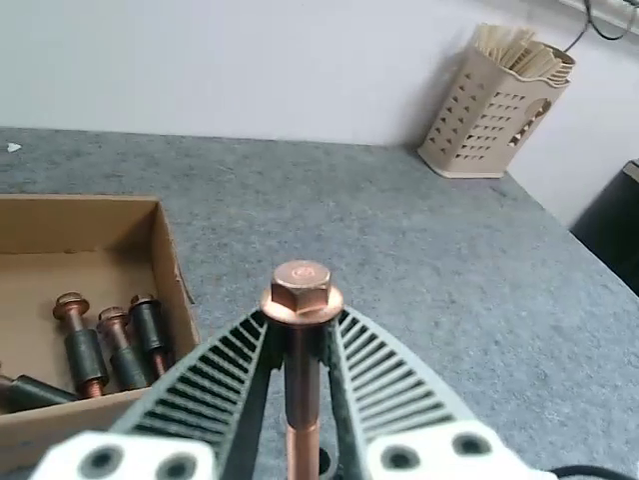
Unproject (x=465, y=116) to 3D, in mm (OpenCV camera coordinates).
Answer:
(200, -170, 620)

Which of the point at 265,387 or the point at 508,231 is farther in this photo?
the point at 508,231

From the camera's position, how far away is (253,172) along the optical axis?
49.4 cm

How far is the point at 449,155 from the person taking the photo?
64.9cm

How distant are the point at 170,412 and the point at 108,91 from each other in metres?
0.411

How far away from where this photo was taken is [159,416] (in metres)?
0.085

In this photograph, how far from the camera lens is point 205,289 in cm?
35.1

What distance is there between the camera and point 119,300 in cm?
31.4

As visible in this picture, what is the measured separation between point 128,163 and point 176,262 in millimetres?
191

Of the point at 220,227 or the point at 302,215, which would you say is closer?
the point at 220,227

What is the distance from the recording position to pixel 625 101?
0.860m

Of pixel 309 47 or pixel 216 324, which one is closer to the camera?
pixel 216 324

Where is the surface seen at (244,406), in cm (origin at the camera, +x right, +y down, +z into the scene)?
(-1.5, 3.3, 9.0)

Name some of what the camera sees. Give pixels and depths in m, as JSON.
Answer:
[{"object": "copper bolt", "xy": [301, 292], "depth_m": 0.112}]

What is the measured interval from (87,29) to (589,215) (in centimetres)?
123.6

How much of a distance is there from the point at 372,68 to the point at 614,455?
461 mm

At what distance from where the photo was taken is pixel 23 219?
0.289 m

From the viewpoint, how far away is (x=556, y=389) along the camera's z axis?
40.5 cm
